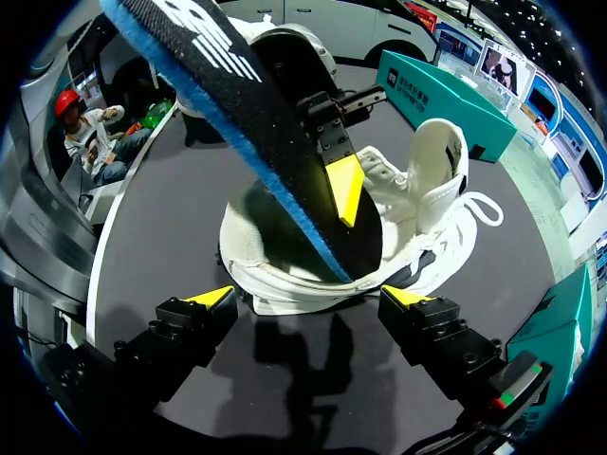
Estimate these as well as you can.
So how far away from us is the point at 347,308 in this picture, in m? Maybe 0.191 m.
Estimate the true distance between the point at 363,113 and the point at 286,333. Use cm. Close to 21.7 cm.
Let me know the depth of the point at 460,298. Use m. Estimated at 0.191 m.
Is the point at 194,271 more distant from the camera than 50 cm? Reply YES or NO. NO
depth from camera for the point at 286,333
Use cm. About 17.6 cm from the camera.
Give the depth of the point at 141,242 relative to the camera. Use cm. I'd say 21.6 cm.
